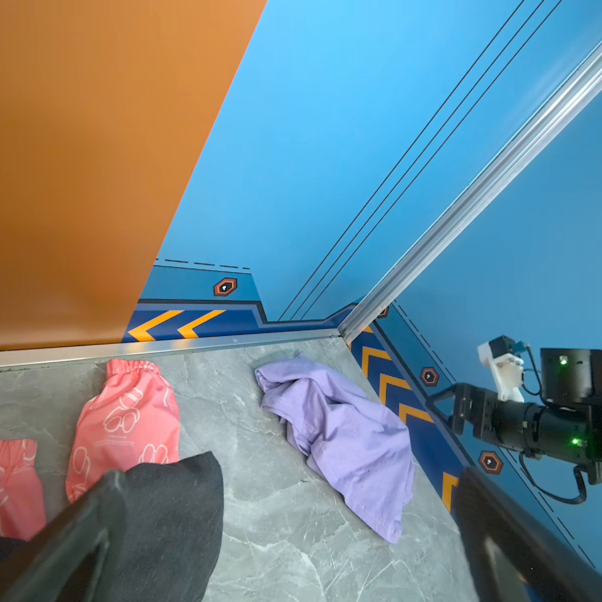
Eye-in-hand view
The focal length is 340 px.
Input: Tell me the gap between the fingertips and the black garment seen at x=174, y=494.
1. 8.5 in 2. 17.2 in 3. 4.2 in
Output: 1
